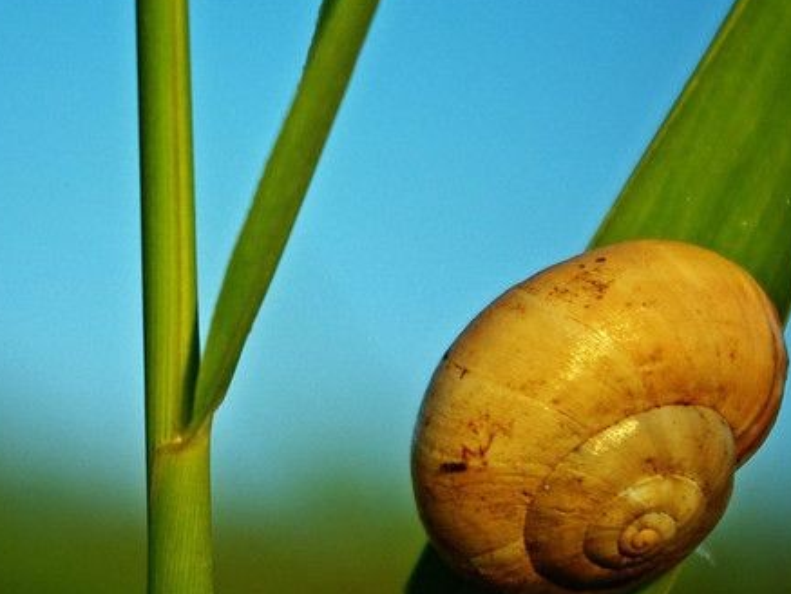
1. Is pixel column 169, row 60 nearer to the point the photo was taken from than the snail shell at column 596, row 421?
yes
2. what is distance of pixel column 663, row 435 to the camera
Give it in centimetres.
It's 8.3 cm away.
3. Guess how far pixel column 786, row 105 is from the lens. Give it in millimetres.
The camera is 71 mm from pixel column 786, row 105.
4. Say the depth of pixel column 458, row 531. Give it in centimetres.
7.9 cm.
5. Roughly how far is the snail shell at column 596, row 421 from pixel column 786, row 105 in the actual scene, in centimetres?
Close to 1.9 cm.
